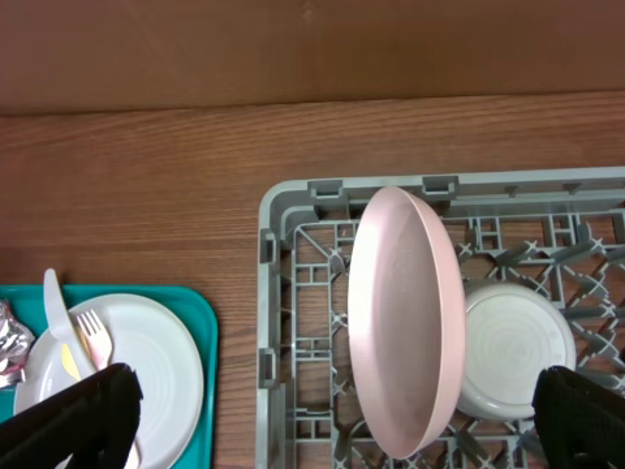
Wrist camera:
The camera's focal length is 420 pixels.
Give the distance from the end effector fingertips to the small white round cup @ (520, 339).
10.2 in

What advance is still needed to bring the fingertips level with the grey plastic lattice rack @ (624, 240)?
11.8 in

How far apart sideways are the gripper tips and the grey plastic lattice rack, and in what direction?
11.0 in right

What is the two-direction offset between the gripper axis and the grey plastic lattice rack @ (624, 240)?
11.0 in right, 4.2 in down

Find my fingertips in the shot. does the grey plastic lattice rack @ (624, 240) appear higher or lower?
higher

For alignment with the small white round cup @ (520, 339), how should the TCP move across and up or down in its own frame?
5.3 in right, 5.1 in down

